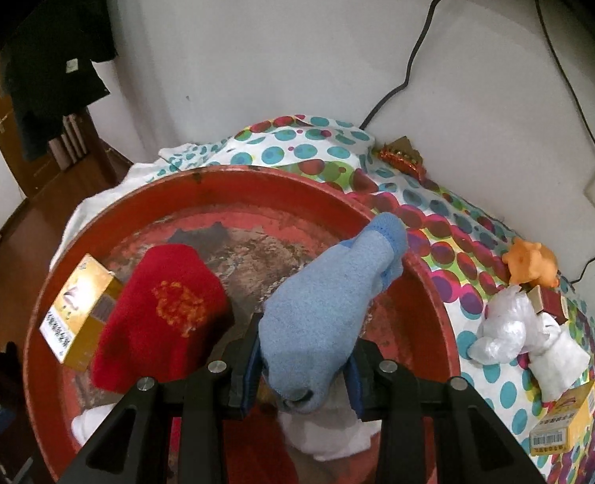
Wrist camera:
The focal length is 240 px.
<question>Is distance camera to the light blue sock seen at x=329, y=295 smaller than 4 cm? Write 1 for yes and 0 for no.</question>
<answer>0</answer>
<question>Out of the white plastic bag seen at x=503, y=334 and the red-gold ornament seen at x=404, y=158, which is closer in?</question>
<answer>white plastic bag</answer>
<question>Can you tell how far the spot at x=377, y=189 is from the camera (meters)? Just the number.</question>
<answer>0.242</answer>
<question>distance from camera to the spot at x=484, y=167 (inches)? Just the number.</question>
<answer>8.4</answer>
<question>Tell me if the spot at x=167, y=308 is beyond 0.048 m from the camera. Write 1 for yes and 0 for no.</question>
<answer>1</answer>
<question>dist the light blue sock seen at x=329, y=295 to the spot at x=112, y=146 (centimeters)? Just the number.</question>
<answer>206.5</answer>
